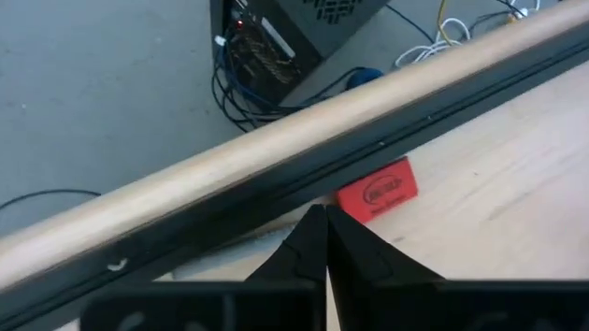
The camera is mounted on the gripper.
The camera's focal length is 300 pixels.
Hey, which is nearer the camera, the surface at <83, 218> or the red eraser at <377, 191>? surface at <83, 218>
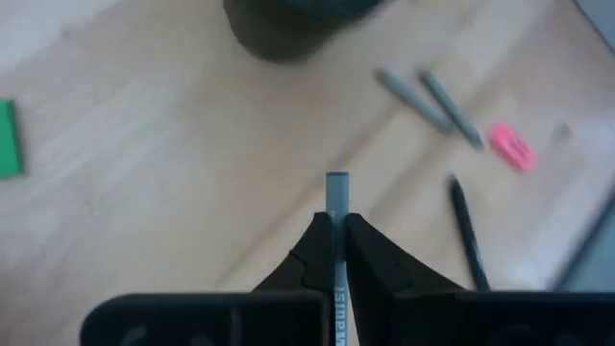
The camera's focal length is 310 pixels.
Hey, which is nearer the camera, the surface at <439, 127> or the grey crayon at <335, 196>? grey crayon at <335, 196>
